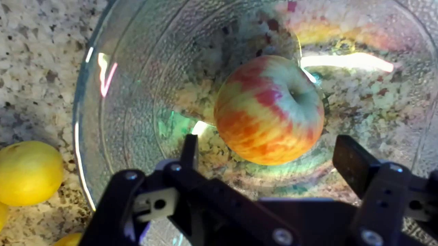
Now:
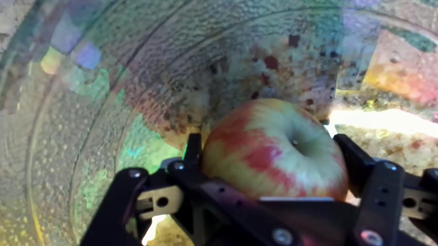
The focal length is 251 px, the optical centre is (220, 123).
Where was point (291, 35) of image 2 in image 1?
[290, 2]
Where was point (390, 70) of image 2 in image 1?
[365, 31]
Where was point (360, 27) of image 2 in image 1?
out of view
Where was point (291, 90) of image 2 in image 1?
[288, 48]
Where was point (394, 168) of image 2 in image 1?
on the gripper
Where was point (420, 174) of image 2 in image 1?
[384, 115]
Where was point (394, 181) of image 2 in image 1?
on the gripper
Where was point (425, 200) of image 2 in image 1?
on the gripper
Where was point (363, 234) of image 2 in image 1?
on the gripper
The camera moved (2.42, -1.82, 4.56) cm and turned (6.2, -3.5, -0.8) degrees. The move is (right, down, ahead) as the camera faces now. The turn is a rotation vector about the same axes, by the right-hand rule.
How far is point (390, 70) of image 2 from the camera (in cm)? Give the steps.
Match in image 1: (365, 31)
Lens distortion: small
With the camera's turn undone = (365, 31) rotated by (-6.2, 3.5, 0.8) degrees = (382, 60)
Shift in y = 60 − 70 = -10 px
Pixels from centre = 60 − 123 = -63 px
Depth = (focal length × move down − pixels from centre × move ahead) / shift = (251 × (-1.82) − (-63) × 4.56) / (-10) = (-456.82 − (-287.28)) / (-10) = -169.54 / (-10) = 17.0 cm
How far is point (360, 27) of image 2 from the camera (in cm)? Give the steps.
Match in image 1: out of view, so can't triangulate
Depth by eye ≈ 16.2 cm
